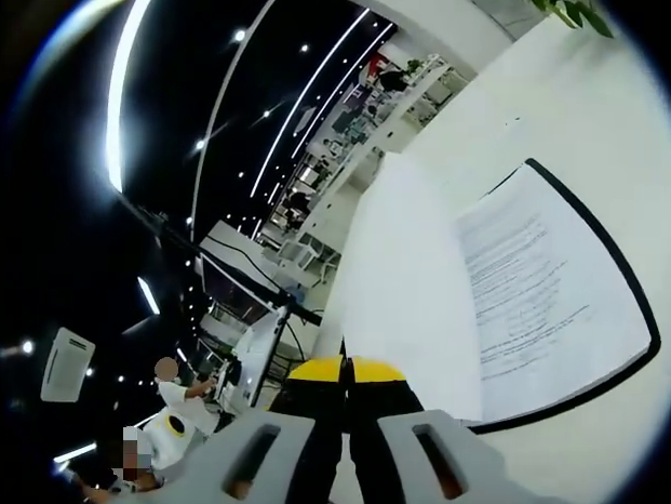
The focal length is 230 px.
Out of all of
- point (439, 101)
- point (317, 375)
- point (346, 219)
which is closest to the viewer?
point (317, 375)

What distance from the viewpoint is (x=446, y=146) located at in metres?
0.549

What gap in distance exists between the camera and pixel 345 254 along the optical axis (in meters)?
0.834

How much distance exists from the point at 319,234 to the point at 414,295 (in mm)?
2667

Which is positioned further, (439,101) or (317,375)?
(439,101)

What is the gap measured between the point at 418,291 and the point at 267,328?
0.421 metres

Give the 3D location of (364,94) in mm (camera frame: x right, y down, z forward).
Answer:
(606, -3443, 4094)

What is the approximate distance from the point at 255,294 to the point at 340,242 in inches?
96.13

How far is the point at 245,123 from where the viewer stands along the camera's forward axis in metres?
3.492

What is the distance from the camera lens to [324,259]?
11.206 ft

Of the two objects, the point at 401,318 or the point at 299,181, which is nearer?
the point at 401,318

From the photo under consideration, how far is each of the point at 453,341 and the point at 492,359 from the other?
6.2 centimetres

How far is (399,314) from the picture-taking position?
13.94 inches

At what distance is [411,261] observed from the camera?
1.356 feet

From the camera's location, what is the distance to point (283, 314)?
524 millimetres

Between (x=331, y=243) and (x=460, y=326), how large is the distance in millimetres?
2800

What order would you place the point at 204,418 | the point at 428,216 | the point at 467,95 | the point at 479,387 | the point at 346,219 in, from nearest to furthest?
1. the point at 479,387
2. the point at 428,216
3. the point at 467,95
4. the point at 204,418
5. the point at 346,219

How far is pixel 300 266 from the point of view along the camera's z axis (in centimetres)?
344.3

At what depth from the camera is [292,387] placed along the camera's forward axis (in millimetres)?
73

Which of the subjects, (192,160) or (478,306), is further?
(192,160)

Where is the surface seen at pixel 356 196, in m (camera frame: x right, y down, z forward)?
(0.268, -0.736, 2.941)

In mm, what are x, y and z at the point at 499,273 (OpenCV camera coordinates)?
(186, 23, 209)

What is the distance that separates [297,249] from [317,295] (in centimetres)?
78.5
